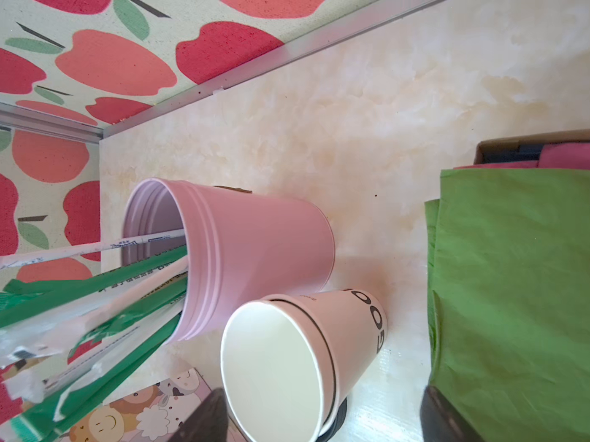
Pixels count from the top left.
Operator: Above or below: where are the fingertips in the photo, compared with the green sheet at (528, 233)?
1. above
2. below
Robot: 2
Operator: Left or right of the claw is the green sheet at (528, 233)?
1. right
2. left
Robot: 1
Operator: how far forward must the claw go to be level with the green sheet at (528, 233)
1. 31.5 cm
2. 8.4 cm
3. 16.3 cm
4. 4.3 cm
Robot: 2
